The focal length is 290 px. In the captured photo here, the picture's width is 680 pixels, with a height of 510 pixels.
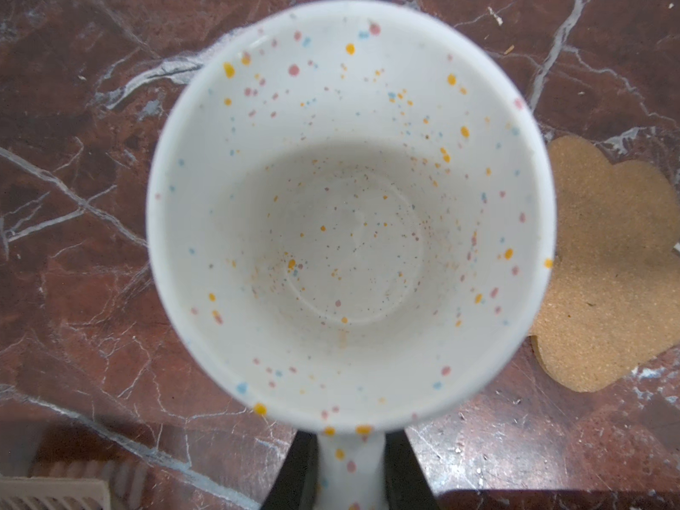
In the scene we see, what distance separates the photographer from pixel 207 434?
0.170 m

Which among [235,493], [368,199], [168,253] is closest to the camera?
[168,253]

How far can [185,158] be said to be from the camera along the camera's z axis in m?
0.070

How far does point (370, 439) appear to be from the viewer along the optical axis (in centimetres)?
7.2

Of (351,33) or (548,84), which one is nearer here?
(351,33)

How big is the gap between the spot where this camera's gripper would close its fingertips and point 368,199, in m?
0.088

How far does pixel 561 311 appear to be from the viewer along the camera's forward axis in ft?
0.491

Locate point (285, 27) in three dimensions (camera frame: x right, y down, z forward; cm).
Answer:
(-1.2, -4.9, 6.6)

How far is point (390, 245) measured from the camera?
139 millimetres

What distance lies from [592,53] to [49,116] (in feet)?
1.053

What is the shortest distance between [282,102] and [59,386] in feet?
0.687

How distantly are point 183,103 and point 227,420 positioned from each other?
0.530 ft

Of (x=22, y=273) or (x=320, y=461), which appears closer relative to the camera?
(x=320, y=461)

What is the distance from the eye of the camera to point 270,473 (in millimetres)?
167

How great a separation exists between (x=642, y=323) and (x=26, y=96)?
374 millimetres

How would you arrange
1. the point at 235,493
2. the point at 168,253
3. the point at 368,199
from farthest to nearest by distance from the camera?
the point at 235,493
the point at 368,199
the point at 168,253

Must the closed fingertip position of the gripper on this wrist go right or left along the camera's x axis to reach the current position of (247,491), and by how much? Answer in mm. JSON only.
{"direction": "left", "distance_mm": 56}

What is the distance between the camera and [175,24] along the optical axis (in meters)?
0.175

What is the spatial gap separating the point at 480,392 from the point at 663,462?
0.347 feet

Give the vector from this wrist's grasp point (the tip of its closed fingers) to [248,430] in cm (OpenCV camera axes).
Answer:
(-5.6, 4.4, 7.4)

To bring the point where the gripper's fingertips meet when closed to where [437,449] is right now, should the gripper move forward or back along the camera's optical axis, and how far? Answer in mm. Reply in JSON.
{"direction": "forward", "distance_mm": 65}

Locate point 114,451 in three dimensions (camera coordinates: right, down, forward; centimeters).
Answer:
(-13.1, 10.7, 17.4)

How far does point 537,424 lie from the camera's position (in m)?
0.156

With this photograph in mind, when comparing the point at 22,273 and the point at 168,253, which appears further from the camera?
the point at 22,273

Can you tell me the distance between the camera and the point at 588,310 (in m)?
0.149

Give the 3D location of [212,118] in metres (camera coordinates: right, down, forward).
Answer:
(-0.031, -0.032, 0.072)

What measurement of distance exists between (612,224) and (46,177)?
326 millimetres
